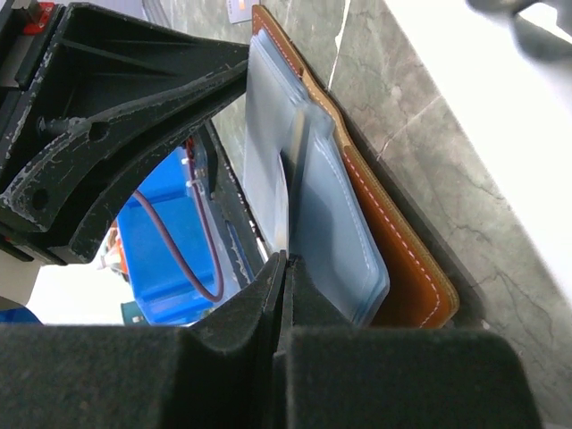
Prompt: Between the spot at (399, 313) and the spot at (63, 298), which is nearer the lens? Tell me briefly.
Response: The spot at (399, 313), I think.

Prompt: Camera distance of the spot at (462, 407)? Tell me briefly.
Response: Looks like 2.8 centimeters.

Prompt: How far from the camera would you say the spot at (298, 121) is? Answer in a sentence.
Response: Its depth is about 14.2 centimeters.

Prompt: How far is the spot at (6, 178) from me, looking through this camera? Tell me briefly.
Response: Estimated at 13.5 centimeters.

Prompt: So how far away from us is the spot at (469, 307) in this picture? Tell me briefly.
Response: Roughly 9.8 centimeters from the viewpoint.

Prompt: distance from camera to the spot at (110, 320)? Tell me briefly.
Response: Around 291.8 centimeters.

